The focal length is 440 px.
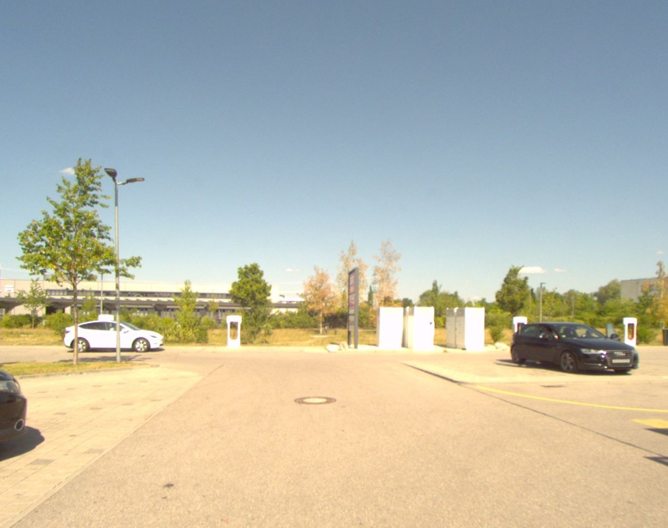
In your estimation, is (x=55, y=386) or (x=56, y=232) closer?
(x=55, y=386)

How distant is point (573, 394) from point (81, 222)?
14.2 m

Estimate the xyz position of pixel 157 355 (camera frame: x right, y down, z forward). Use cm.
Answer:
(-825, 429, 1961)

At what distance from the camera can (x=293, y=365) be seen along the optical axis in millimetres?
14809

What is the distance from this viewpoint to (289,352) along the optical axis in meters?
23.0

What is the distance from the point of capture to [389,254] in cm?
4239

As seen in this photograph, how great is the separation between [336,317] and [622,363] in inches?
1481

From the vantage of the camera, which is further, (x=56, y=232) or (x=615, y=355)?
(x=56, y=232)

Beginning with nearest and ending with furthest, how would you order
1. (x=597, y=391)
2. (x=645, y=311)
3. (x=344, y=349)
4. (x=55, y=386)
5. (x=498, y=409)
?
1. (x=498, y=409)
2. (x=597, y=391)
3. (x=55, y=386)
4. (x=344, y=349)
5. (x=645, y=311)

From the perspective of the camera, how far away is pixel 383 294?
4305 cm

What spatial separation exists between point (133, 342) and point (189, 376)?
33.9 feet

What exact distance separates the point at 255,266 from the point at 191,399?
22.7 meters

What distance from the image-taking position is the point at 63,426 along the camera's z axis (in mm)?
6496

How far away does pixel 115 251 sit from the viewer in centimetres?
1390

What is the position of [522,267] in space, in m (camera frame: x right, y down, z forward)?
(15.05, 0.44, 35.94)

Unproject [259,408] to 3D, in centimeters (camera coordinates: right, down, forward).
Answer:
(-141, 270, 785)

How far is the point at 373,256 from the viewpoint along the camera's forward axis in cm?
4303

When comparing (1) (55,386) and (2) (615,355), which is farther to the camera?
(2) (615,355)

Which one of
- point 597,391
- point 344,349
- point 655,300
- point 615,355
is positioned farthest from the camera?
point 655,300

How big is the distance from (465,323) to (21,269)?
19.7 metres

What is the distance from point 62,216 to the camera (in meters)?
12.3

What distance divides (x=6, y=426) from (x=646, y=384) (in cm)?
1237

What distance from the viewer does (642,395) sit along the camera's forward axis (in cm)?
896
